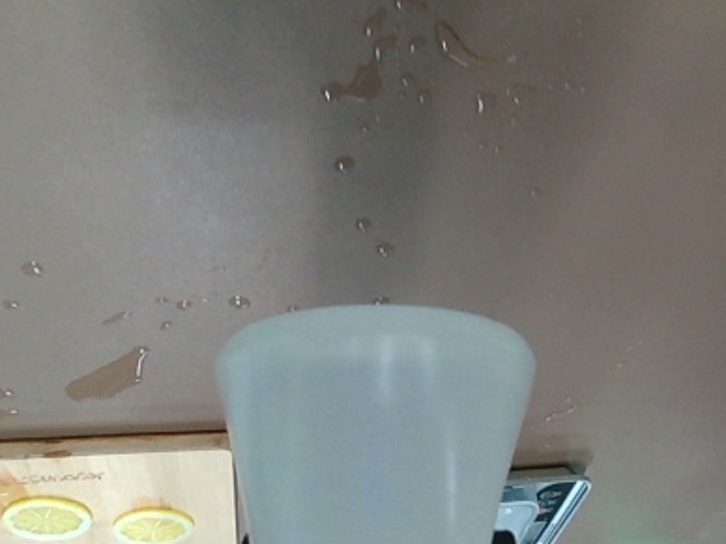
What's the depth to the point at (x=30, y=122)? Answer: about 326 mm
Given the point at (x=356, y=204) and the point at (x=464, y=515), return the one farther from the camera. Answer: the point at (x=356, y=204)
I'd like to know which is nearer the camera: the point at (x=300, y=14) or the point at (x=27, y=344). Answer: the point at (x=300, y=14)
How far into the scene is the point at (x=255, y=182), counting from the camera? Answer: about 361 mm
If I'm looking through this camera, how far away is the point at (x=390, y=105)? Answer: about 337 mm
